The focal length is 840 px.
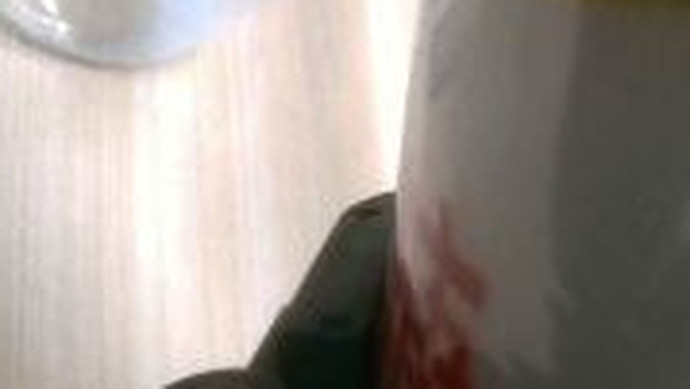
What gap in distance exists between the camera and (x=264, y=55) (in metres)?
0.234

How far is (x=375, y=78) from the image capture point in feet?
0.864

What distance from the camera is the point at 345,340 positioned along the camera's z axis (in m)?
0.086

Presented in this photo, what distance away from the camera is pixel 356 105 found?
0.253 metres

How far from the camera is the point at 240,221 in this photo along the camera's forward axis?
211 millimetres

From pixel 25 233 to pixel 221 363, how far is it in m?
0.049

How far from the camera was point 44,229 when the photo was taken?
0.178 meters

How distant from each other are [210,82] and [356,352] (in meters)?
0.143

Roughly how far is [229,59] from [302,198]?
0.040 metres

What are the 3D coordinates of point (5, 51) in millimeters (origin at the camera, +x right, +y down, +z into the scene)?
(-66, -29, 184)

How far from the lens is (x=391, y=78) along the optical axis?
26.9cm

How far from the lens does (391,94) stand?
26.6 centimetres

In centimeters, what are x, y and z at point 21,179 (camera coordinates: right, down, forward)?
(-6.1, -0.3, 17.8)

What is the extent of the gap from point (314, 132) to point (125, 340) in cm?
8.1

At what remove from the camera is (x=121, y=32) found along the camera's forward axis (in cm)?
19.7

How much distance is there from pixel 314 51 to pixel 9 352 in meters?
0.118

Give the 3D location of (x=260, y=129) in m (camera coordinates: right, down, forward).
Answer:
(-0.021, -0.017, 0.224)

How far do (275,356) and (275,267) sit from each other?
0.126 meters
